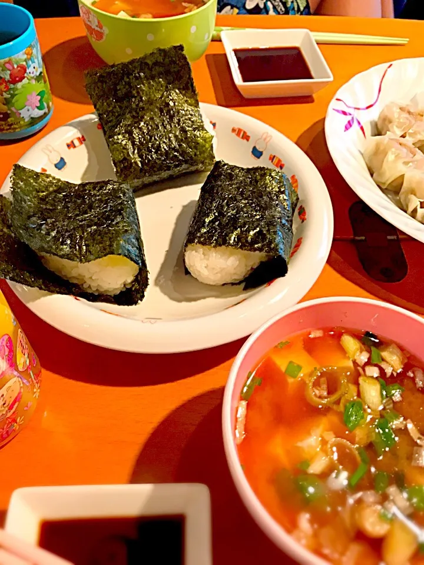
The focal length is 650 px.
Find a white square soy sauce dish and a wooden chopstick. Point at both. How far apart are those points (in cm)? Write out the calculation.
White square soy sauce dish: pixel (274, 42), depth: about 60.8 cm
Wooden chopstick: pixel (335, 37), depth: about 63.8 cm
Gap in the image plane: about 6.6 cm
Depth gap = 63.8 - 60.8 = 3.0 cm
Total distance = sqrt(gap in the image plane^2 + depth gap^2) = sqrt(6.6^2 + 3.0^2) = 7.2 cm
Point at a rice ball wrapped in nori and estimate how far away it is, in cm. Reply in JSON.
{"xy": [152, 117], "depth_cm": 50.9}
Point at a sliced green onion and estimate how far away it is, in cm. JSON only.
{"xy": [328, 398], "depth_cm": 35.4}
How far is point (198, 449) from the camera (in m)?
0.392
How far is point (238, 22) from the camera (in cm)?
64.4
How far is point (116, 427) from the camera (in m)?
0.398
